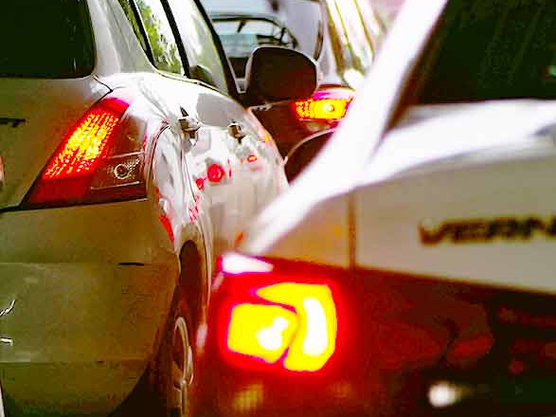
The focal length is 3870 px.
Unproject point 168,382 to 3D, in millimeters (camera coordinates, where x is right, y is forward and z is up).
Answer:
(-310, 10906, -490)

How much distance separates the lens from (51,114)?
10.4 meters

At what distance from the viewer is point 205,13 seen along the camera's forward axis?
14309 millimetres

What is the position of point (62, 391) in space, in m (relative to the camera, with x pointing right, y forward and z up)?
(-0.57, 10.20, -0.48)

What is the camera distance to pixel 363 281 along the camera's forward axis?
16.1 ft

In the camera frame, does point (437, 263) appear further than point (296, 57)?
No

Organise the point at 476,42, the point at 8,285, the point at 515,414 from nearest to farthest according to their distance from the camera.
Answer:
the point at 515,414
the point at 476,42
the point at 8,285

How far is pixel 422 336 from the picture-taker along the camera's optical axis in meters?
4.86

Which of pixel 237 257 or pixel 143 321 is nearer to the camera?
pixel 237 257

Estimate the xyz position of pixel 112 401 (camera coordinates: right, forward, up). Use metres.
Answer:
(-0.44, 10.38, -0.52)

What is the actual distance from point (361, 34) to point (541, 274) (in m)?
17.8

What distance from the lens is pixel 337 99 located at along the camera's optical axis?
19971mm

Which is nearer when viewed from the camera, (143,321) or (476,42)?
(476,42)

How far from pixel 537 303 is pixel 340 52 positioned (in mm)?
16155

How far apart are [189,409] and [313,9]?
15.5m

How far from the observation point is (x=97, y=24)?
10932mm

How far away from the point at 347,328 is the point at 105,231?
215 inches

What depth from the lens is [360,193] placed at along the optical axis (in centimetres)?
492

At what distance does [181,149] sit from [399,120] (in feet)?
20.0

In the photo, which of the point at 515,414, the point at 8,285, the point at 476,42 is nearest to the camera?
the point at 515,414

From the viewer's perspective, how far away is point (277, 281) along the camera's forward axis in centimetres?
504

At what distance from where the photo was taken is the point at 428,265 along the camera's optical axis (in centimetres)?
483

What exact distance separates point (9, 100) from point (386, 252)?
5.61 meters
